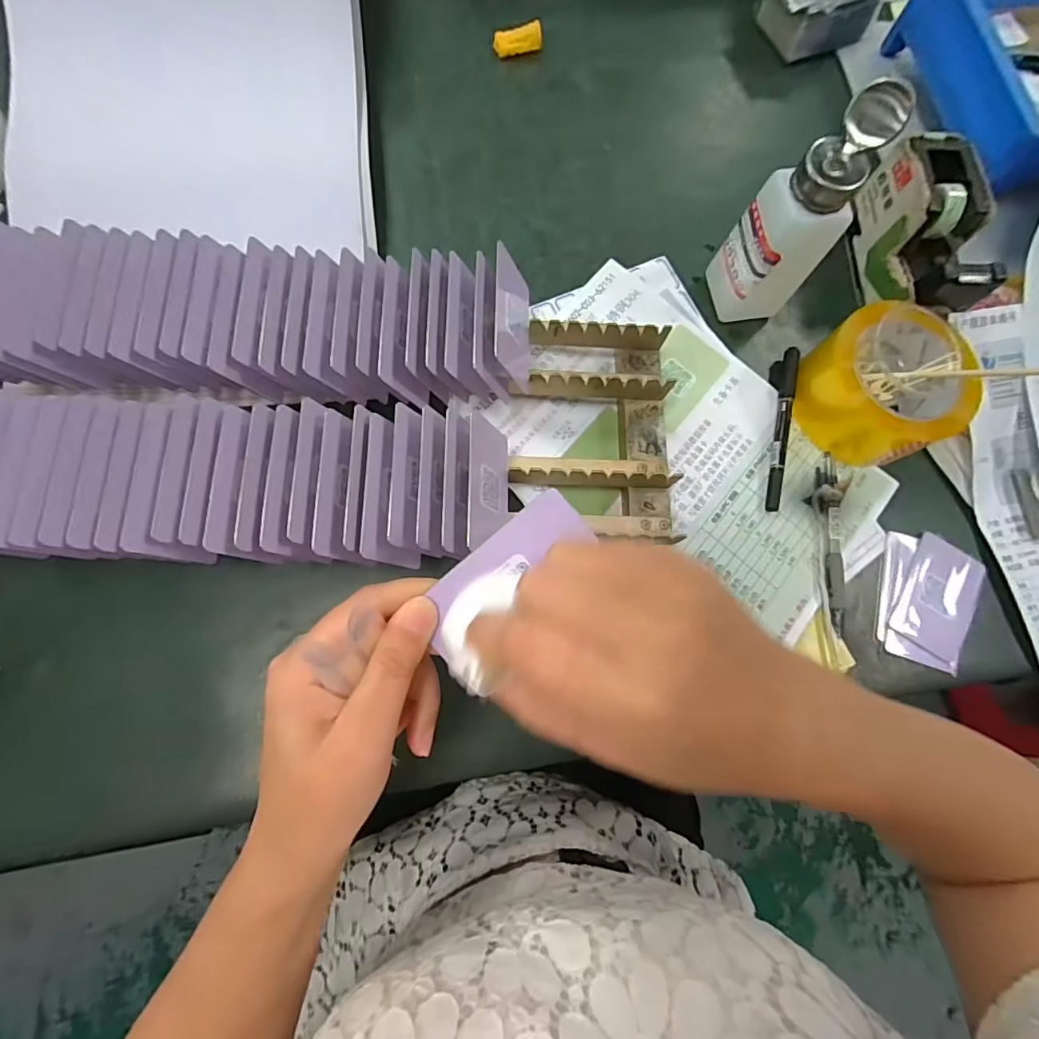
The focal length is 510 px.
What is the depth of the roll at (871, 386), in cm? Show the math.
Edge pixels: (796, 384), (983, 384)
True size ≈ 13.9 cm
Apparent size = 983 - 796 = 187 px
Depth = focal length × true size / apparent size = 510 × 13.9 / 187 = 37.9 cm
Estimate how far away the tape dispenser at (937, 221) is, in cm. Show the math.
Edge pixels: (940, 132), (940, 312)
True size ≈ 14.3 cm
Apparent size = 312 - 132 = 180 px
Depth = focal length × true size / apparent size = 510 × 14.3 / 180 = 40.5 cm
